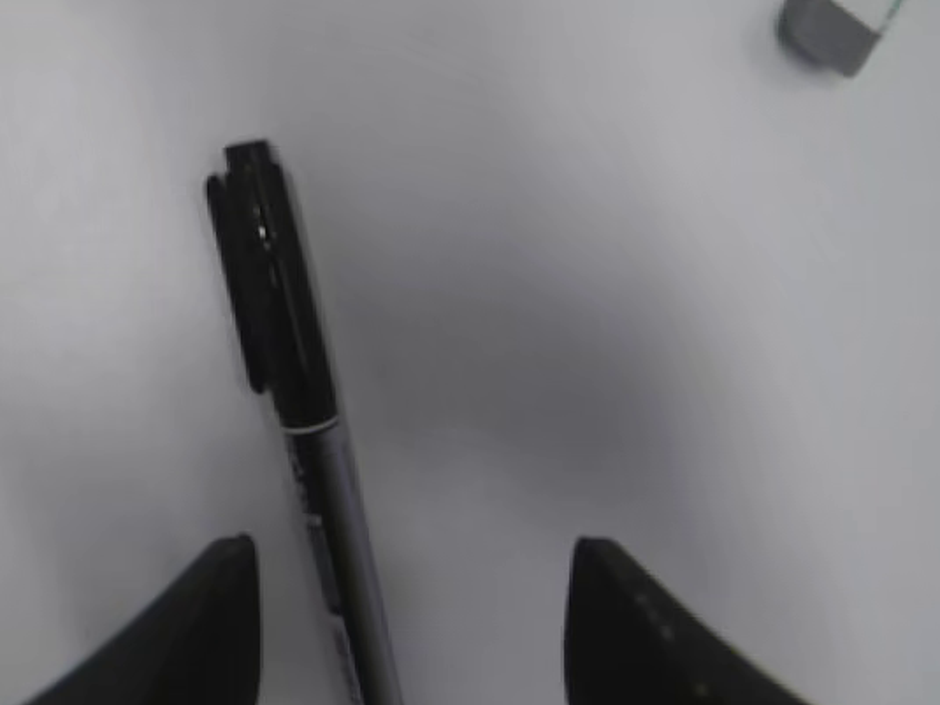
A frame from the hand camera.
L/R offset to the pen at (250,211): Left: 3 cm.
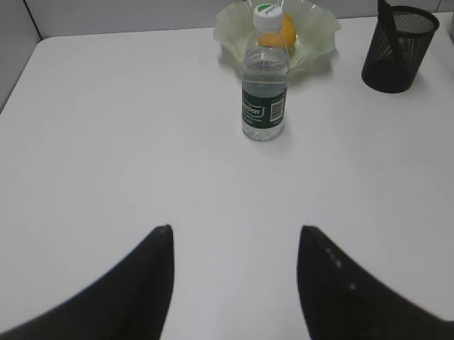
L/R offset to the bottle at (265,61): Right: 4 cm.
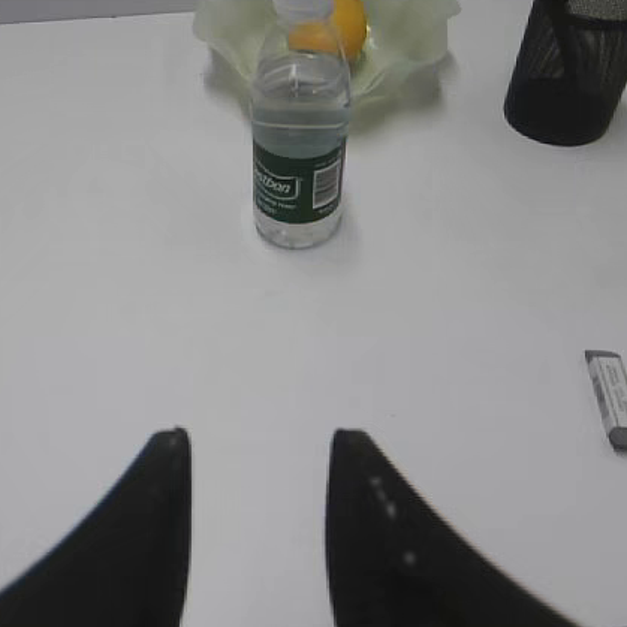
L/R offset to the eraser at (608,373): Right: 20 cm.
